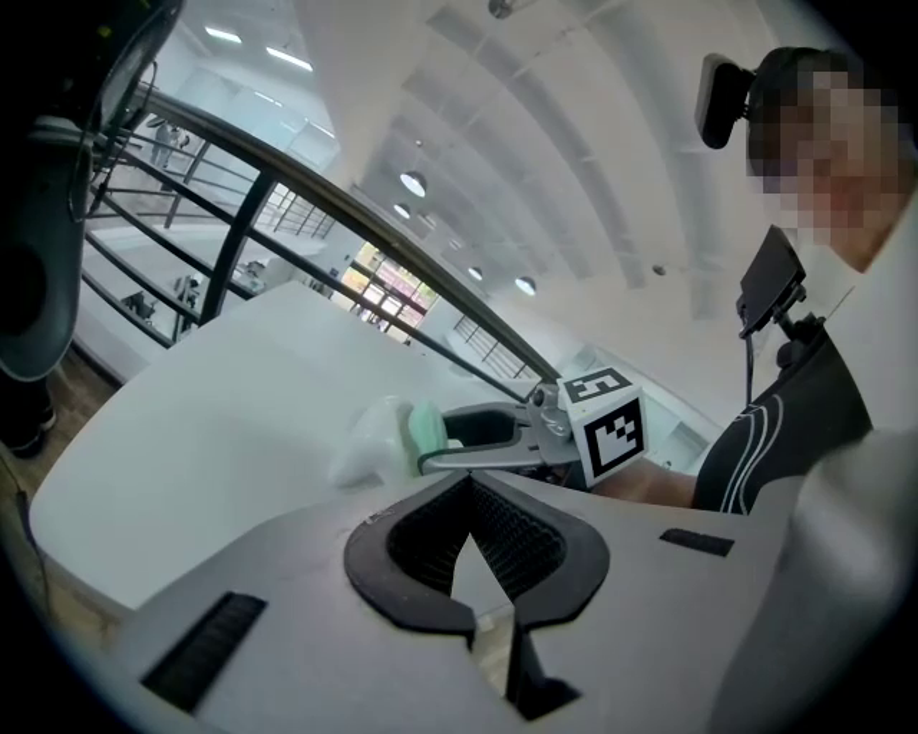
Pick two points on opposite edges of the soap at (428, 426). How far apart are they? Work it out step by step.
True size ≈ 3.3 cm
Endpoints: (409, 434), (444, 421)
Apparent size = sqrt((444 - 409)^2 + (434 - 421)^2) = 37 px
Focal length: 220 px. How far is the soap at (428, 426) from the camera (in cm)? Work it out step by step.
Depth = focal length * true size / apparent size = 220 * 3.3 / 37 = 19.6 cm
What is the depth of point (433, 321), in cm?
755.7
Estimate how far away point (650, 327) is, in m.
3.452
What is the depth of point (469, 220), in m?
5.372
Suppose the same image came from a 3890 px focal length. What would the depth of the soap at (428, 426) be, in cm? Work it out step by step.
Depth = focal length * true size / apparent size = 3890 * 3.3 / 37 = 346.9 cm
